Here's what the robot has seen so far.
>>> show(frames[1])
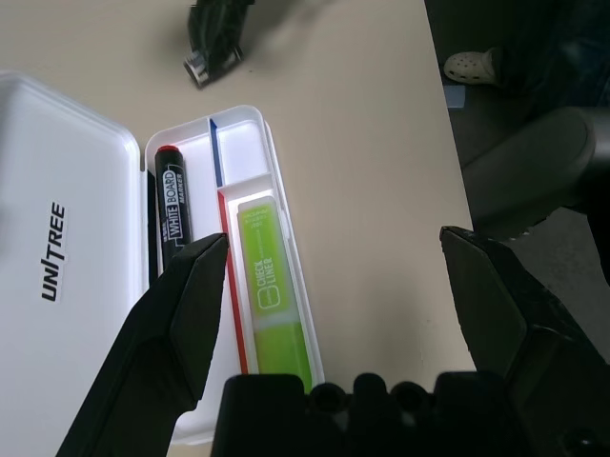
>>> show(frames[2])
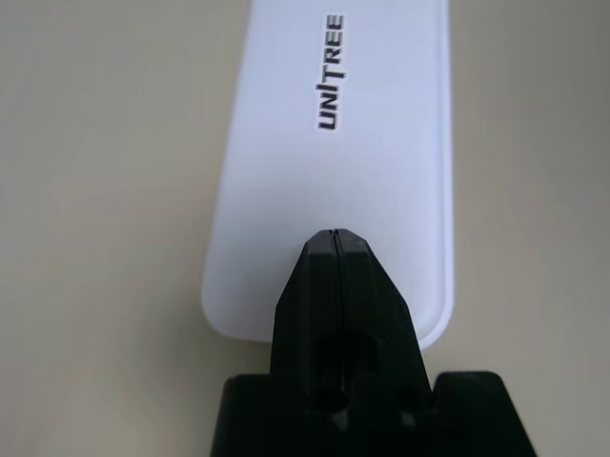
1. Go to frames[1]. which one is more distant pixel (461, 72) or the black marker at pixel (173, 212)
Pixel (461, 72) is further.
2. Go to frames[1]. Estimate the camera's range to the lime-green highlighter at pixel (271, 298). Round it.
0.20 m.
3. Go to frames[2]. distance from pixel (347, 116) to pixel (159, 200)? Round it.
0.09 m
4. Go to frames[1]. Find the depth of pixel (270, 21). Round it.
Approximately 0.32 m.
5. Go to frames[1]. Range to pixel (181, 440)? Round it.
Depth: 0.19 m.
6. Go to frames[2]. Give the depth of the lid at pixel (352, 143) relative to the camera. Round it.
That's 0.17 m.
